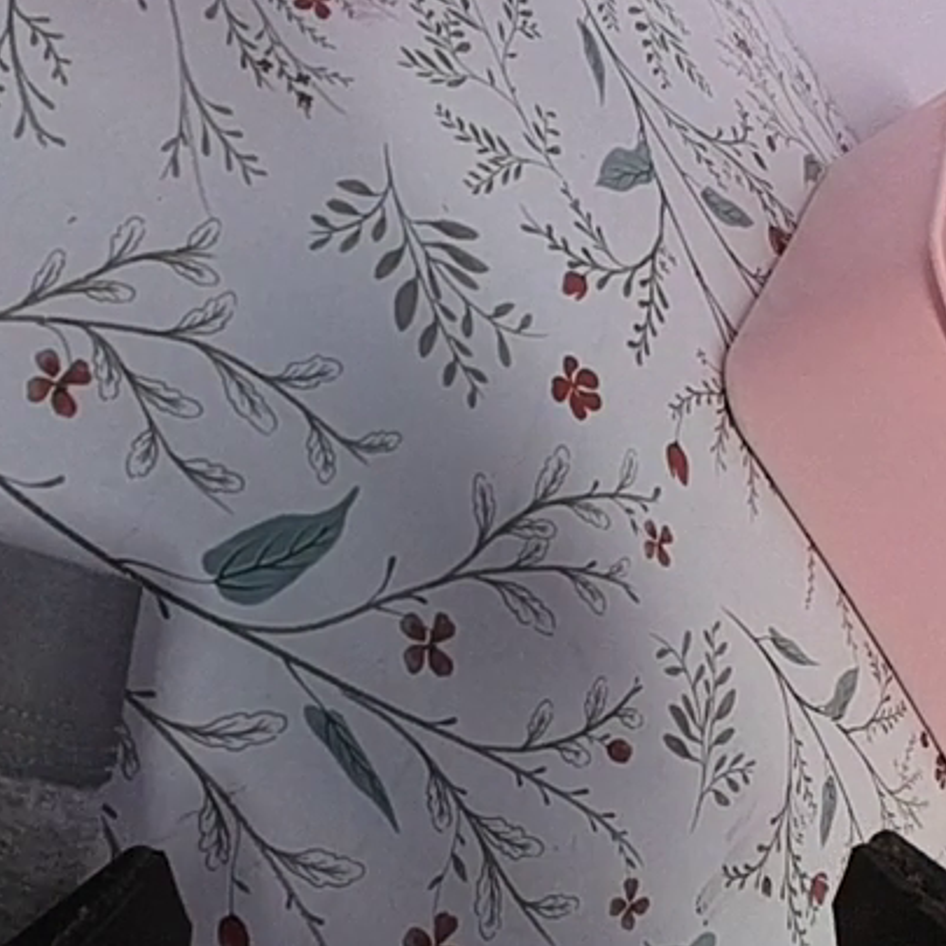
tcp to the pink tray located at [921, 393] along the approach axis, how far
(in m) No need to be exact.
0.12 m.
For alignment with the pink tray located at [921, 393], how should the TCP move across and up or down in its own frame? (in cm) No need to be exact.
Right: 11 cm, up: 3 cm.
